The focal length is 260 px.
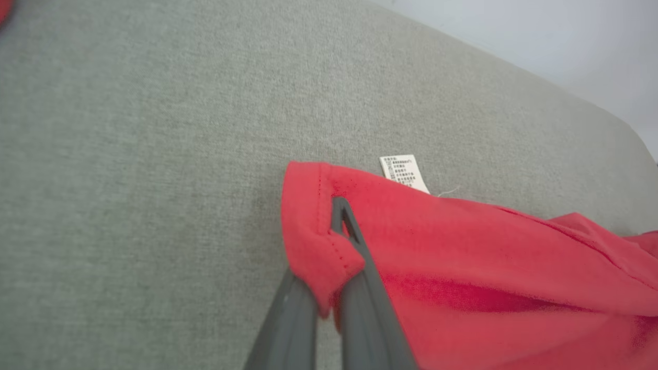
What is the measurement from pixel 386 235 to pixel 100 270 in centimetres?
11.4

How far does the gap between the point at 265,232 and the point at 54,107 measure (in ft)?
0.339

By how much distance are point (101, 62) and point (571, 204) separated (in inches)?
13.78

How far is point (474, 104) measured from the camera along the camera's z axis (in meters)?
0.217

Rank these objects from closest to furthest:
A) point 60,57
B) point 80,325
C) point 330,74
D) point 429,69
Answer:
point 80,325, point 60,57, point 330,74, point 429,69

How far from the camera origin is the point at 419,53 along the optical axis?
0.710 ft

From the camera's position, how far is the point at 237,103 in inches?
5.13

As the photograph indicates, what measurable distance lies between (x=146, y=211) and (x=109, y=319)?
1.56 inches

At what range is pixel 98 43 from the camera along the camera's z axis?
0.115 metres

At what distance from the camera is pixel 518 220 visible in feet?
0.483

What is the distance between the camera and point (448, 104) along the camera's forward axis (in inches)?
7.89

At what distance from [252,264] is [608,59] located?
2.561 feet

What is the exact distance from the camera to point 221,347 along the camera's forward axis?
3.82 inches

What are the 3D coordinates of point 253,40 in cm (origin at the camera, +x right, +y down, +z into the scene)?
(-4.5, -8.7, 15.0)

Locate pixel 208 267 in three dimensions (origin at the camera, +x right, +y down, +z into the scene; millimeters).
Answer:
(-48, 33, 103)

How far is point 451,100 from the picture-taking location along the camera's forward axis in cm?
20.5

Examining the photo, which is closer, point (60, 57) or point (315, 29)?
point (60, 57)

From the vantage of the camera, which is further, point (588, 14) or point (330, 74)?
point (588, 14)

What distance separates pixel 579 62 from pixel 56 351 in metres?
0.804

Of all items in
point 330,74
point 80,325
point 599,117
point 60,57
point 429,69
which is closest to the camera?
point 80,325

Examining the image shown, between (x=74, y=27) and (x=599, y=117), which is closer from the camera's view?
(x=74, y=27)

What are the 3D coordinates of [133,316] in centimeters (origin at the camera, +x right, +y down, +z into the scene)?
(-7.1, 4.8, 9.0)

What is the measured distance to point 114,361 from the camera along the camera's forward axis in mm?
85
